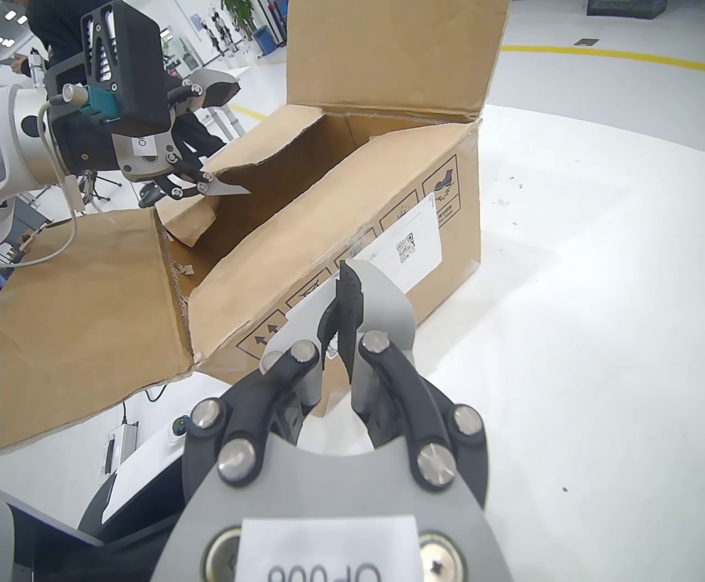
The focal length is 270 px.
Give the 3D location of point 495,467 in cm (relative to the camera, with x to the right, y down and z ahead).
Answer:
(11.6, 13.9, 18.8)

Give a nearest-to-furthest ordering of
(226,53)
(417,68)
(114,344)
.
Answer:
(114,344) < (417,68) < (226,53)

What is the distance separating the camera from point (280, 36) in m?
4.739

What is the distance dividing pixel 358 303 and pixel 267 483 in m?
0.058

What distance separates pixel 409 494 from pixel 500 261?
28.3 centimetres

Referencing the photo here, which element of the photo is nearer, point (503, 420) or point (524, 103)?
point (503, 420)

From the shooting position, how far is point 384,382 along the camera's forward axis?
78 mm

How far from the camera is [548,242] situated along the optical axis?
0.268 metres

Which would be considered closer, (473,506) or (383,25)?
(473,506)

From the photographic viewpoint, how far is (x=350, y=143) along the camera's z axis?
296 millimetres

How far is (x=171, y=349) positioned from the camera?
0.521ft

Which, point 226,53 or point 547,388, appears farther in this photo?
point 226,53

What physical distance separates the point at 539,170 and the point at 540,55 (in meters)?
2.124

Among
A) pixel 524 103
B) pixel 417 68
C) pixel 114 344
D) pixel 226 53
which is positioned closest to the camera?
pixel 114 344

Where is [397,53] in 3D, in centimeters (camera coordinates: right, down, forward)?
(4.3, -17.9, 19.6)

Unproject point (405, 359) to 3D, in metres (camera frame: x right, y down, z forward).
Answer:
(0.019, 0.024, 0.081)

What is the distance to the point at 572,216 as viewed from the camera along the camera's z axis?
0.272 meters

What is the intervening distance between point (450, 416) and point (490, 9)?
21.4 centimetres

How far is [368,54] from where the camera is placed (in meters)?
0.220

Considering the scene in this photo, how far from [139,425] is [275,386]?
5.009 ft

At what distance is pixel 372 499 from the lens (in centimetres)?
5.3

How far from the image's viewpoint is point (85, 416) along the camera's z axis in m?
0.132

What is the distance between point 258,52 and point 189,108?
6969 mm
